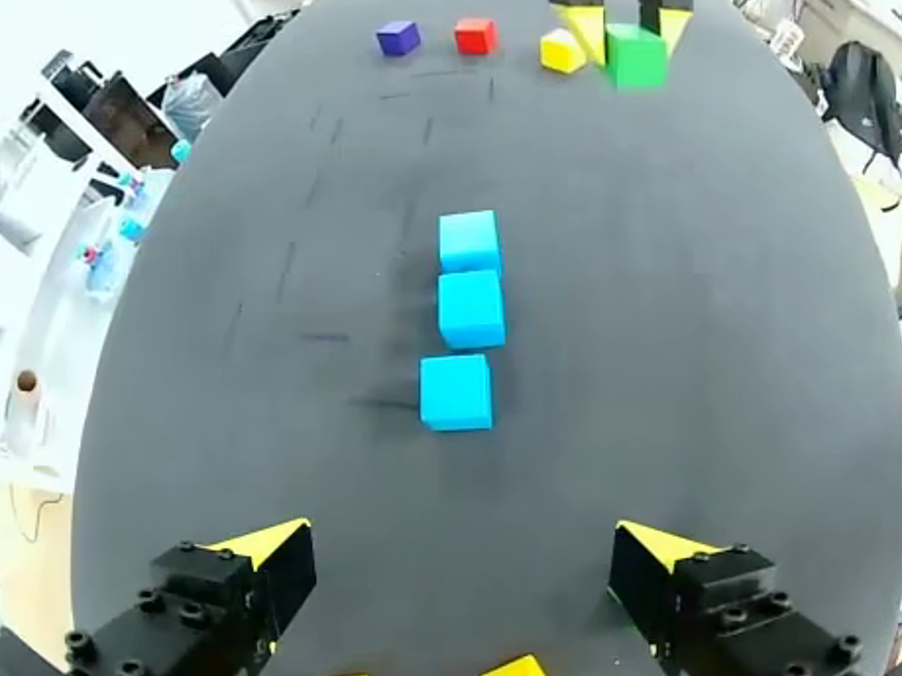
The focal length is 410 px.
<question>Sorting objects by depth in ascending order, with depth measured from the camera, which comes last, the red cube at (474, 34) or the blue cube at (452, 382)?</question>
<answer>the red cube</answer>
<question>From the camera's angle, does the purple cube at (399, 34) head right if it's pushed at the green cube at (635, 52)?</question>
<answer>yes</answer>
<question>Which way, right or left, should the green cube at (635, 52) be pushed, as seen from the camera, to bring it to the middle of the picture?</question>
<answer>left</answer>
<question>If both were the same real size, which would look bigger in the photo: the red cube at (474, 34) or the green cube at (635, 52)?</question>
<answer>the green cube</answer>
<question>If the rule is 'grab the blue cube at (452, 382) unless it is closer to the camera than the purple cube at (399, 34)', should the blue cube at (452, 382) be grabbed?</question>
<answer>no</answer>
